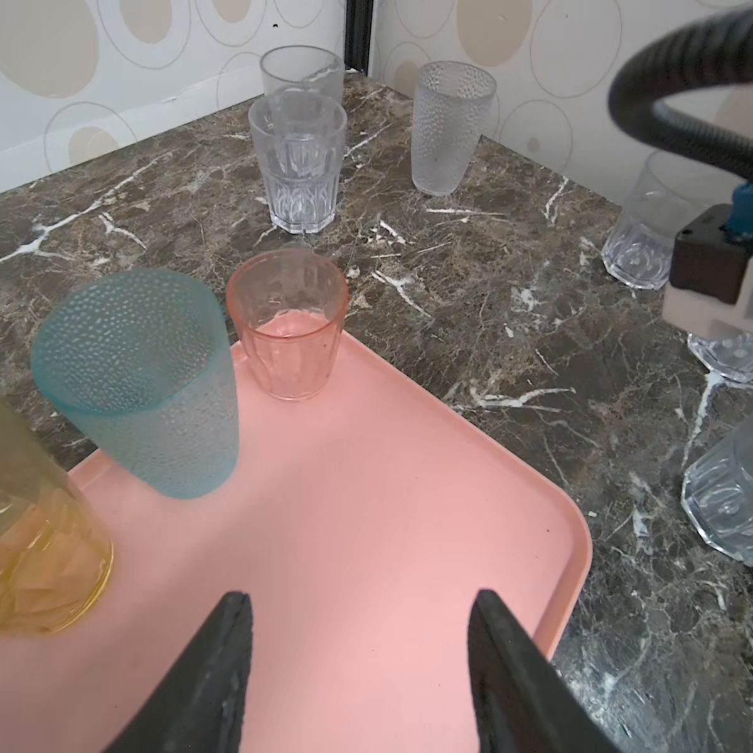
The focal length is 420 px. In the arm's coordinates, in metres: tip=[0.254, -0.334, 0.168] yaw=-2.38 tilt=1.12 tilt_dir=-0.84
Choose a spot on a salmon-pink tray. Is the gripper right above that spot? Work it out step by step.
Salmon-pink tray: at (373, 513)
Where the gripper would land: (334, 680)
Offset right in the picture ≈ 0.022 m
Offset up in the picture ≈ 0.081 m
Picture right, in the arm's axes = (cos(yaw), sin(yaw)) = (cos(-2.38), sin(-2.38)) = (-0.724, -0.690)
Picture up, in the arm's axes = (-sin(yaw), cos(yaw)) = (0.690, -0.724)
Move = offset right * picture right + offset up * picture up = 0.022 * (-0.724, -0.690) + 0.081 * (0.690, -0.724) = (0.040, -0.074) m
Goal = tip + move = (0.254, -0.334) + (0.040, -0.074) = (0.294, -0.408) m
Length of the move = sqrt(0.040^2 + (-0.074)^2) = 0.084 m
Lined up (within 0.02 m)? 0.084 >= 0.02, so no
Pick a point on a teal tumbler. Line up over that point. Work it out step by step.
Teal tumbler: at (130, 349)
Where the gripper would land: (334, 680)
Offset right in the picture ≈ -0.108 m
Offset up in the picture ≈ 0.125 m
Picture right, in the arm's axes = (cos(yaw), sin(yaw)) = (cos(-2.38), sin(-2.38)) = (-0.724, -0.690)
Picture up, in the arm's axes = (-sin(yaw), cos(yaw)) = (0.690, -0.724)
Move = offset right * picture right + offset up * picture up = -0.108 * (-0.724, -0.690) + 0.125 * (0.690, -0.724) = (0.164, -0.016) m
Goal = tip + move = (0.254, -0.334) + (0.164, -0.016) = (0.418, -0.350) m
Length of the move = sqrt(0.164^2 + (-0.016)^2) = 0.165 m
Already lined up (within 0.02 m)? 0.165 >= 0.02, so no
